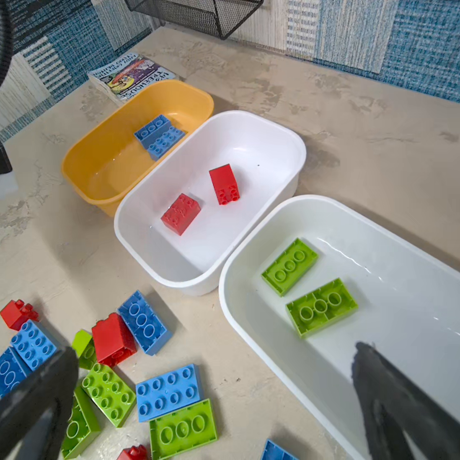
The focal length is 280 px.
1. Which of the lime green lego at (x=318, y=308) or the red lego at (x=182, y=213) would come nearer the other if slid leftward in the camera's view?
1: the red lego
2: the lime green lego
2
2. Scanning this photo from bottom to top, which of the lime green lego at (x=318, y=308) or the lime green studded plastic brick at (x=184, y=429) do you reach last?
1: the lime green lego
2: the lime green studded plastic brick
1
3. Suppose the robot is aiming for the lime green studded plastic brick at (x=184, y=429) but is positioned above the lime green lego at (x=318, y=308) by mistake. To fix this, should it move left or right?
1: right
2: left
2
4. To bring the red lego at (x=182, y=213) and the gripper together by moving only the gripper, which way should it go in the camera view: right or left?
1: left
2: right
1
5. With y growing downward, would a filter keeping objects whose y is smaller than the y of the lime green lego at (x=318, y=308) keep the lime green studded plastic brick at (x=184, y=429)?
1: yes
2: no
2
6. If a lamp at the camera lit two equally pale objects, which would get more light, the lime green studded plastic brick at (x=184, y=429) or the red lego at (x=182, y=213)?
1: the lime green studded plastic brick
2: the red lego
1
